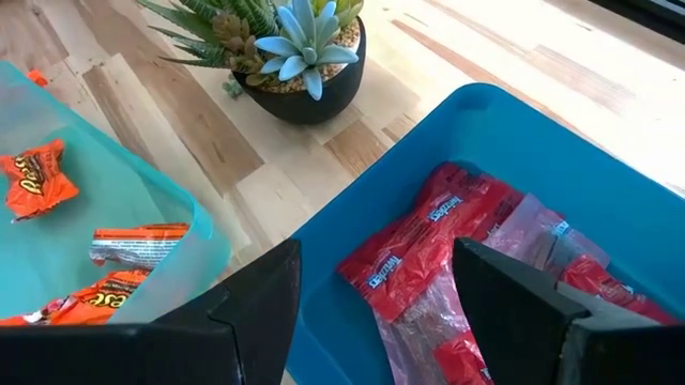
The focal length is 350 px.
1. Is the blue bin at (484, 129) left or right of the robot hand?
right
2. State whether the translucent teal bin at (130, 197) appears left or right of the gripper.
left
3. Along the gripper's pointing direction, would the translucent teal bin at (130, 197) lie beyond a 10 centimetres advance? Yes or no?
yes
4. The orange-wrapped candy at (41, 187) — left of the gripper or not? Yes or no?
yes
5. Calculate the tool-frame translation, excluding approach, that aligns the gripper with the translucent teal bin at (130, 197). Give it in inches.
7.5 inches to the left, then 1.8 inches down
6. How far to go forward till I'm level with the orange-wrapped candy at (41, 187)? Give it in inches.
~6.4 inches
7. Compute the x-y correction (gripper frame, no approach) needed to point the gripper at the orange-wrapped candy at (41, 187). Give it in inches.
10.2 inches to the left, then 1.5 inches down
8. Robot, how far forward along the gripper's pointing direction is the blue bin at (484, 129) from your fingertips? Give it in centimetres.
~12.6 centimetres
